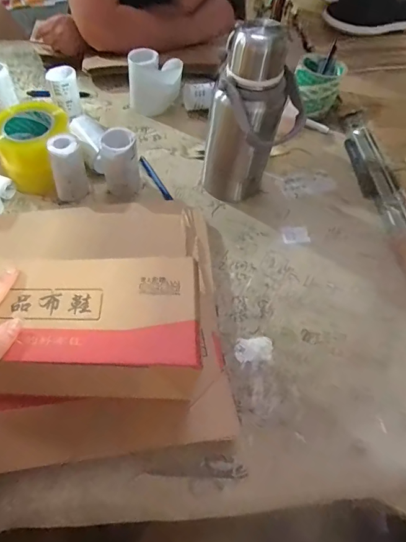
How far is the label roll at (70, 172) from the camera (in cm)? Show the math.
Endpoints: (61, 134), (75, 201)
Actual size ≈ 10.8 cm
Apparent size = √((75 − 61)² + (201 − 134)²) = 68 px
Focal length ≈ 380 px
Distance from the camera = focal length × actual size ÷ apparent size = 380 × 10.8 ÷ 68 = 60.4 cm
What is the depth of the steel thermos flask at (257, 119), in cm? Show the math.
Endpoints: (270, 18), (240, 201)
Actual size ≈ 26.1 cm
Apparent size = √((270 − 240)² + (201 − 18)²) = 185 px
Distance from the camera = focal length × actual size ÷ apparent size = 380 × 26.1 ÷ 185 = 53.6 cm
